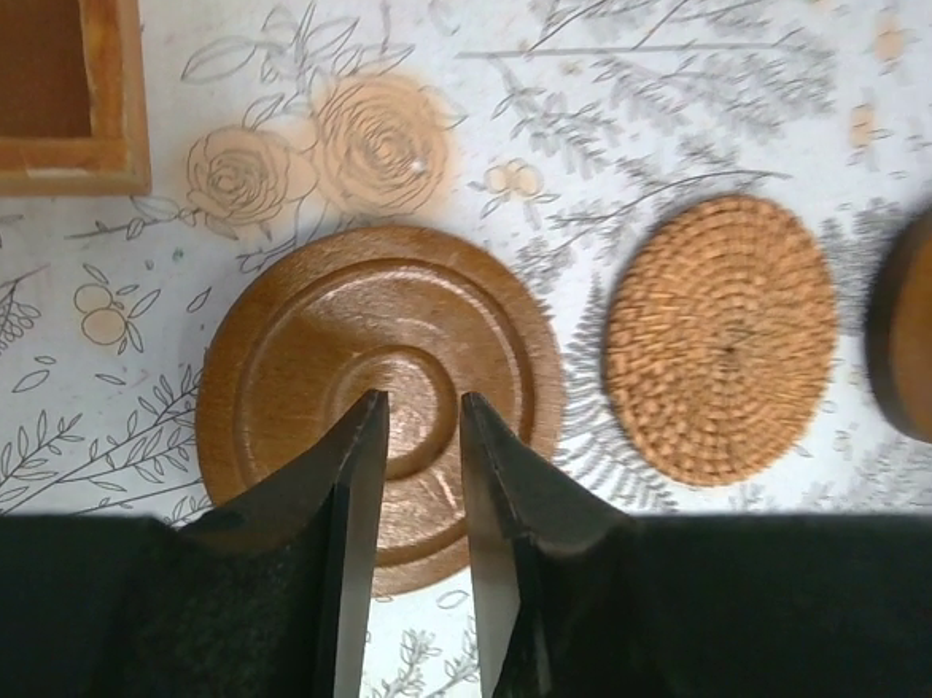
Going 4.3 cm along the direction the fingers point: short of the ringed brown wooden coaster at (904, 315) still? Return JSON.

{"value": true}

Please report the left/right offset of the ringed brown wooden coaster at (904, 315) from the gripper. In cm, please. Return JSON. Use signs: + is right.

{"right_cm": 19.5}

